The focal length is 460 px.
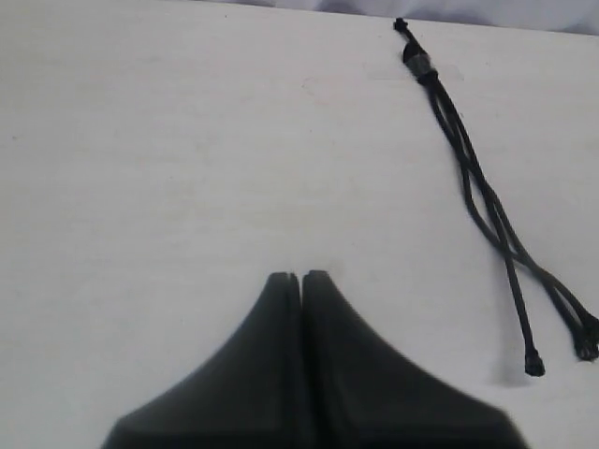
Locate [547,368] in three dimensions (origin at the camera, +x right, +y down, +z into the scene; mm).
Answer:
(215, 142, 401)

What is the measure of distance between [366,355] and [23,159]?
1.383 ft

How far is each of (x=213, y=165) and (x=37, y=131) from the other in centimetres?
16.1

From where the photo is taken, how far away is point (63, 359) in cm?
32.4

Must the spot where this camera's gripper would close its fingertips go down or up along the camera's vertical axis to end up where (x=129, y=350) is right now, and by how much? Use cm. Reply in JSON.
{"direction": "down", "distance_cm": 7.5}

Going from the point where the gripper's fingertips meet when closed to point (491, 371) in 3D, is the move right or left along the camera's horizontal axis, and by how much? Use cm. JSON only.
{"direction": "right", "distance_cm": 16.0}

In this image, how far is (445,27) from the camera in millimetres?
684

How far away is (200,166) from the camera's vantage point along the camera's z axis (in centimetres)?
44.5

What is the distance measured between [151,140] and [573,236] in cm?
44.9

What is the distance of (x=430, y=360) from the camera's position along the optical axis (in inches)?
15.03

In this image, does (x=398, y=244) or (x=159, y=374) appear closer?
(x=159, y=374)

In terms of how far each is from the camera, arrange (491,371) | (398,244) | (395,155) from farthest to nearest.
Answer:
1. (395,155)
2. (398,244)
3. (491,371)

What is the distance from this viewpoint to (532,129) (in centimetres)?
58.8

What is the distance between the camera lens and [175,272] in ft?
1.241

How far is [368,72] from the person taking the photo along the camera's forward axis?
58.4cm

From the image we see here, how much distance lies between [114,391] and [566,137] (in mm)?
583

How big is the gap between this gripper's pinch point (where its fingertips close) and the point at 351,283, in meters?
0.294

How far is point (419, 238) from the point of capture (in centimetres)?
45.1

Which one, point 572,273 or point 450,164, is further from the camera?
point 450,164

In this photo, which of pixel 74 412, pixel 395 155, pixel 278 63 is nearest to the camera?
pixel 74 412

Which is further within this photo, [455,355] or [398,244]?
[398,244]

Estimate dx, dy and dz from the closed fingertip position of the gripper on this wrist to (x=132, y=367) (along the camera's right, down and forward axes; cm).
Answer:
(-11.9, 8.4, 21.1)

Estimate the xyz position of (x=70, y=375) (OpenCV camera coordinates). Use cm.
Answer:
(-15.6, 11.8, 31.9)

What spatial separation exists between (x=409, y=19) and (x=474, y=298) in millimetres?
434

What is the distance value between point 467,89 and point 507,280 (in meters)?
0.277

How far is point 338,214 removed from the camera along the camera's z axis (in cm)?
44.7

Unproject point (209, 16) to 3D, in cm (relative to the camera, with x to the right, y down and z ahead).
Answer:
(-11.1, -23.4, 57.9)
